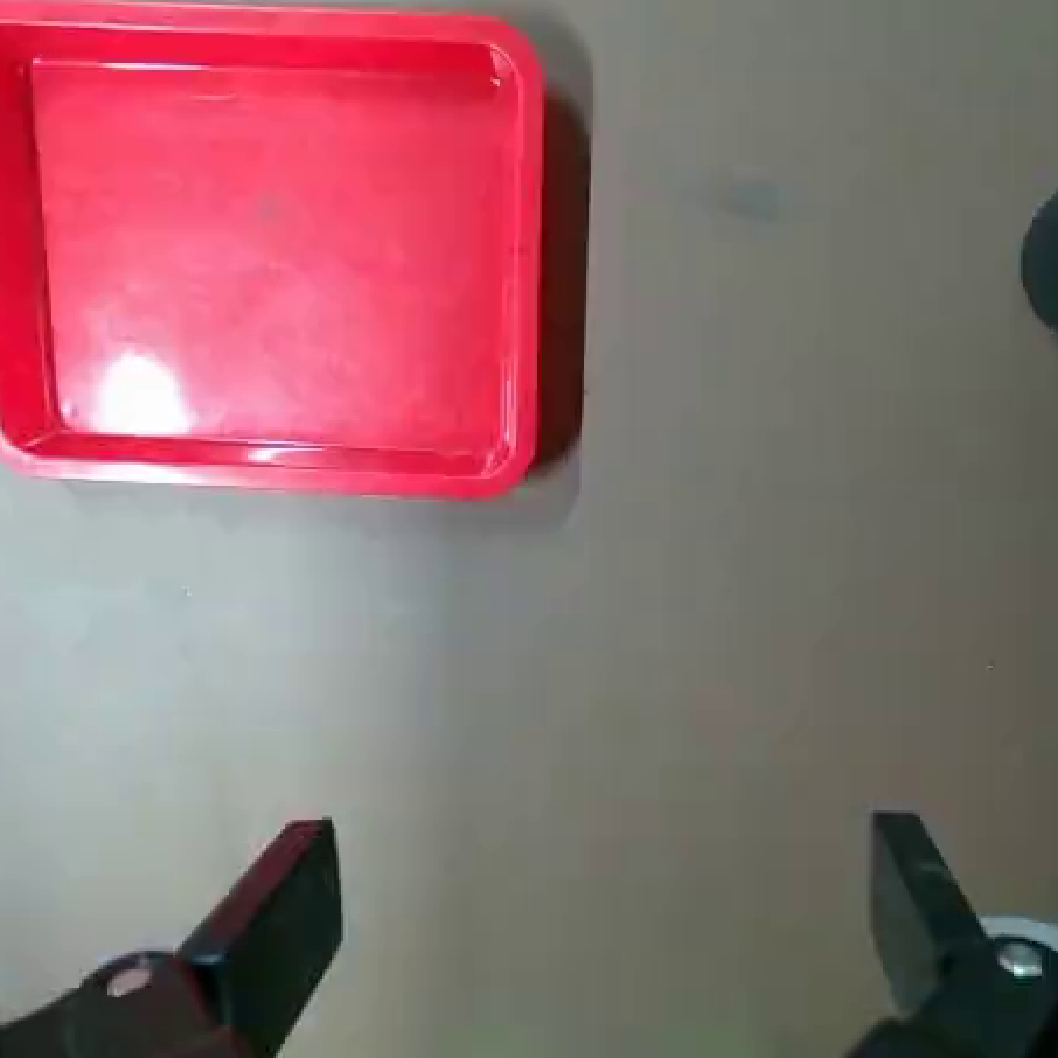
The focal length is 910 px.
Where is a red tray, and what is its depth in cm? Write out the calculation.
Location: (251, 223)
Edge pixels: (230, 483), (246, 7)
Size in the image = √((246 - 230)² + (483 - 7)²) = 476 px
Actual size ≈ 26.1 cm
Depth = focal length · actual size / size in the image = 910 · 26.1 / 476 = 49.9 cm
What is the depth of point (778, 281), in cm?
53.1
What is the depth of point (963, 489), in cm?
55.2
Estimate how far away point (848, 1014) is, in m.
0.62
